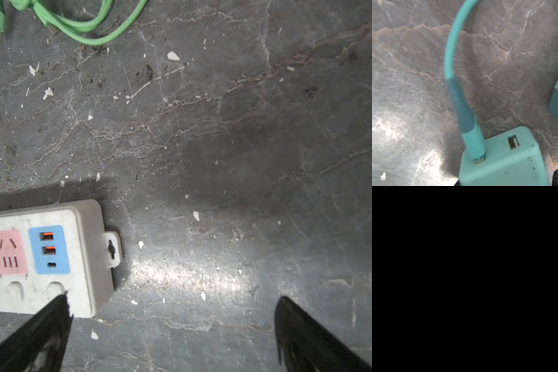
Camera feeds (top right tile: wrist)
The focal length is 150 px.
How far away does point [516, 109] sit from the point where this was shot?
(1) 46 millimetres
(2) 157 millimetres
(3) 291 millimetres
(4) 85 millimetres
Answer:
4
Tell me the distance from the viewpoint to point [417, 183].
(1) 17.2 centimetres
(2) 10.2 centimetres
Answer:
2
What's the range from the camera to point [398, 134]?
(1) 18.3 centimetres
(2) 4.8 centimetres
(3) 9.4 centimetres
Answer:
3
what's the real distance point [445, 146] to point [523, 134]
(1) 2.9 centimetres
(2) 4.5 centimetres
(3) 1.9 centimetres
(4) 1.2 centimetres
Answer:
2
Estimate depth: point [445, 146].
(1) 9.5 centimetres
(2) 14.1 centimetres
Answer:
1
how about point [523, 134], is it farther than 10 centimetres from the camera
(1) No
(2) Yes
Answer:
1
